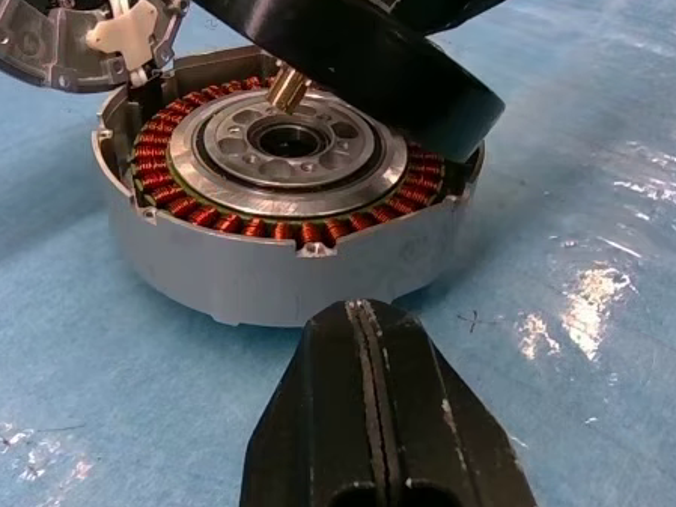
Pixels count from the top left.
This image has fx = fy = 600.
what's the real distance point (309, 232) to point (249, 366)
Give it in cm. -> around 3.6 centimetres
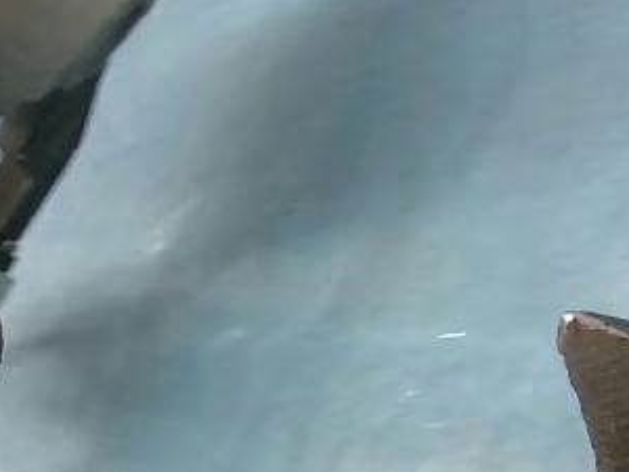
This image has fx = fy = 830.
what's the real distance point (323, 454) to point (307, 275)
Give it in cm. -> around 5.1 centimetres
